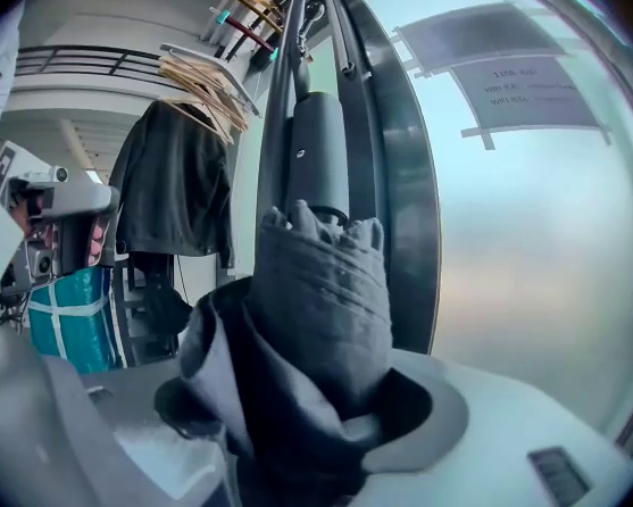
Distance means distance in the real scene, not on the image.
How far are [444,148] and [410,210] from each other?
15.3cm

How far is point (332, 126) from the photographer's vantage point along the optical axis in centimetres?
10.2

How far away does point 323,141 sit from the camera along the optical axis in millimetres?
100

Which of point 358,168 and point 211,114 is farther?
point 211,114

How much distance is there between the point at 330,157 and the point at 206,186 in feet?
2.464

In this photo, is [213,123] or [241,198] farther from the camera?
[241,198]

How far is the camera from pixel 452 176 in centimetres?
26.6

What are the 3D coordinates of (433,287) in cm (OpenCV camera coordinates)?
(21.5, 6.0, 28.0)

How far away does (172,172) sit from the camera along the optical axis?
48.9 cm

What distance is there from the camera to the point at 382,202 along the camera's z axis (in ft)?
1.054

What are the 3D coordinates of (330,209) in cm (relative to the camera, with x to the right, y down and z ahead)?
(0.8, -2.5, 9.5)

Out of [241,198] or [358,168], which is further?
[241,198]

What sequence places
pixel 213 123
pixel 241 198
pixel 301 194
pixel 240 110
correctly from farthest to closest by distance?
pixel 241 198 > pixel 213 123 > pixel 240 110 > pixel 301 194

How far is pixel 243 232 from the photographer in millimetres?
838

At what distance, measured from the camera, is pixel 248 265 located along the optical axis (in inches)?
32.21

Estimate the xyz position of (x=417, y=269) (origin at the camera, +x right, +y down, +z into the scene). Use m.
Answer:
(0.191, 0.030, 0.298)

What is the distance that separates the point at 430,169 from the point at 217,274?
1099 mm

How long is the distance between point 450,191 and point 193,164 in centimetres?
87.0

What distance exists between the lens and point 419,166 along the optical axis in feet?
0.973

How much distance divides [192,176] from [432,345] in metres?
0.951

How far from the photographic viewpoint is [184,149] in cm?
54.1

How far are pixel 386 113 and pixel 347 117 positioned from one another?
0.321 feet

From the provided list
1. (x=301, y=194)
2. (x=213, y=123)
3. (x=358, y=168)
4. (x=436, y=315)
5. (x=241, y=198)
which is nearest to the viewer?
(x=301, y=194)
